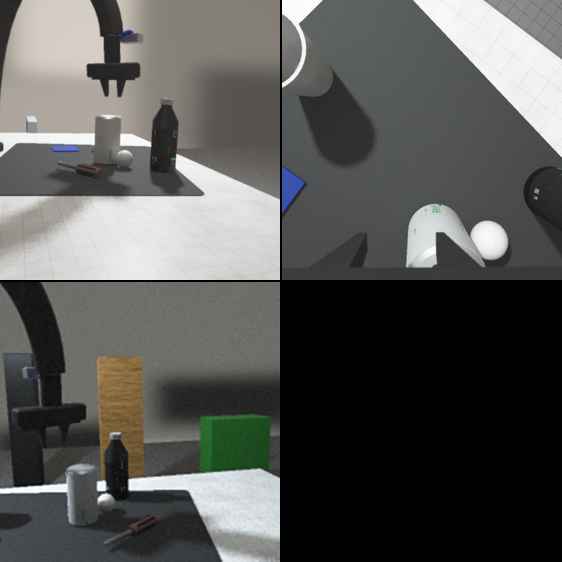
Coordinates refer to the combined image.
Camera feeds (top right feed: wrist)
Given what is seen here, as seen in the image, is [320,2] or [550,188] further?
[320,2]

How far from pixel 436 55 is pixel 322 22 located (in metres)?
0.140

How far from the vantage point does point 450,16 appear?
1.039ft

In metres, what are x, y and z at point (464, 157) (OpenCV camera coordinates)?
(0.052, 0.021, 0.319)

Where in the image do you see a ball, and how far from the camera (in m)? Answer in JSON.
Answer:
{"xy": [490, 239], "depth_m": 0.281}

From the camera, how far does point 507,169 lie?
0.321 m

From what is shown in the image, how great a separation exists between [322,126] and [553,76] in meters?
0.288

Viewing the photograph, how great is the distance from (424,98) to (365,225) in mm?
169

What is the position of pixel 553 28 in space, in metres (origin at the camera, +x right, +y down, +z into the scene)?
(0.548, -0.466, 1.109)

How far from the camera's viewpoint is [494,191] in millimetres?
322

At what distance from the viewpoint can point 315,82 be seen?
0.257 m

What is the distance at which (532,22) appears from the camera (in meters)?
1.106

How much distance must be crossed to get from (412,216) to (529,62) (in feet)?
0.765

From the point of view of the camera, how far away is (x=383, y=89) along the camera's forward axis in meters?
0.314

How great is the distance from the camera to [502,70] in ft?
1.051

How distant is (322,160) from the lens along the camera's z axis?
1.029 ft
